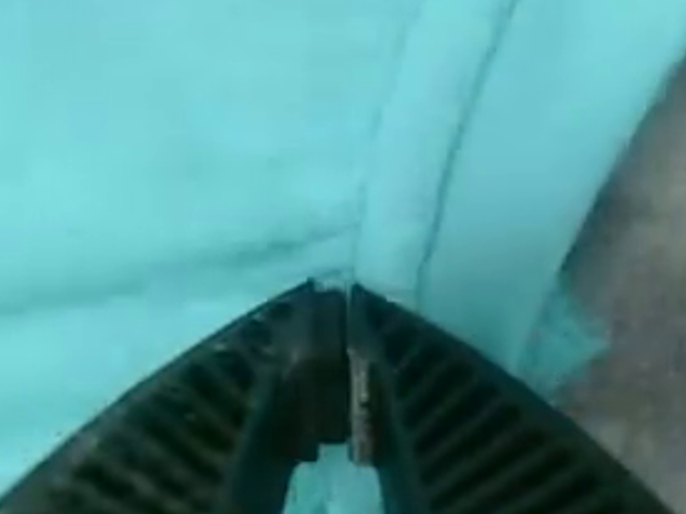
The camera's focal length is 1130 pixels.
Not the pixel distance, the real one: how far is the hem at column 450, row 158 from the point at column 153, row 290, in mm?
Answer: Approximately 36 mm.
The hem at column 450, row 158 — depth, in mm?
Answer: Approximately 120 mm.
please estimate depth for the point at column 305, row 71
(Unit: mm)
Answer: Approximately 119 mm.
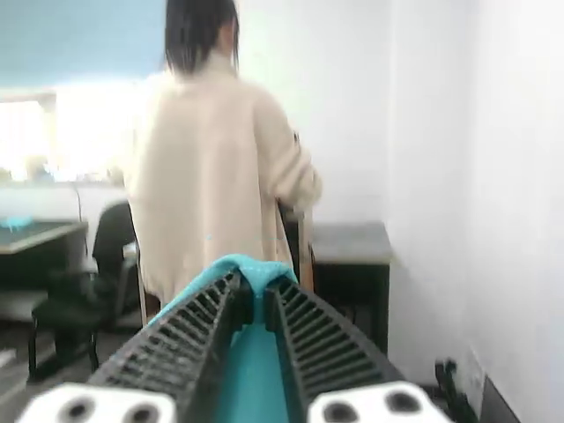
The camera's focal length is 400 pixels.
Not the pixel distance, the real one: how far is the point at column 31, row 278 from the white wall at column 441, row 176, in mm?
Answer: Approximately 2288 mm.
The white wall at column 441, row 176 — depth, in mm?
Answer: Approximately 1642 mm.
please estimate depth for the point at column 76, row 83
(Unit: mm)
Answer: Approximately 2174 mm.
